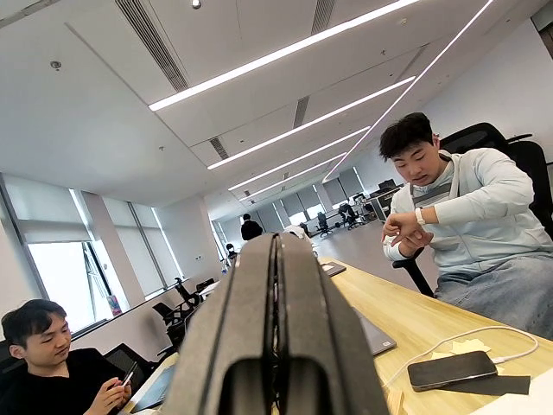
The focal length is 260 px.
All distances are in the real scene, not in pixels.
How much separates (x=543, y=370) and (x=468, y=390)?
115 mm

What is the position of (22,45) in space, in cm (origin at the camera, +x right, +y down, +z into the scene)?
(-151.7, -106.0, 152.1)

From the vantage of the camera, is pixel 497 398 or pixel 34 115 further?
pixel 34 115

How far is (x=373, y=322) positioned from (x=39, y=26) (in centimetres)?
229.4

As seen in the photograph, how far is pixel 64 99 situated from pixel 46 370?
202.3cm

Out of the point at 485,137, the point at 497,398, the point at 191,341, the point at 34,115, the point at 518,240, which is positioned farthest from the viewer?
the point at 34,115

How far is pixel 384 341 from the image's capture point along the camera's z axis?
669mm

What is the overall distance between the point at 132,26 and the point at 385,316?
88.92 inches

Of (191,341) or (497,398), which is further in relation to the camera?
(497,398)

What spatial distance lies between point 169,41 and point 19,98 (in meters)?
1.162

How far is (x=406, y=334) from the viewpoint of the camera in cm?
67.2

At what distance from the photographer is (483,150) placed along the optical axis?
954 mm

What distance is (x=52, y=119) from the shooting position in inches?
86.43

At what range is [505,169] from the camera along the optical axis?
0.858m

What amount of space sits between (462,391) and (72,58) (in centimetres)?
256.7

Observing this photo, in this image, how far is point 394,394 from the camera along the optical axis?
1.615 ft

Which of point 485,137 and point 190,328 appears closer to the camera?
point 190,328

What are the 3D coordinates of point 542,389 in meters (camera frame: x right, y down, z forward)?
(0.385, 0.242, 0.366)

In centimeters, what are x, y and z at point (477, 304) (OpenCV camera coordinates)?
(55.3, 22.7, 72.1)

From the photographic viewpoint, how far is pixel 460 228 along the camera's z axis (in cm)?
100.1

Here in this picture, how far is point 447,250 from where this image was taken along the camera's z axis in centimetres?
106.4

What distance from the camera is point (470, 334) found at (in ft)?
1.872

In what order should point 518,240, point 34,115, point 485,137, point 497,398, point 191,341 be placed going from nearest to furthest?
point 191,341
point 497,398
point 518,240
point 485,137
point 34,115
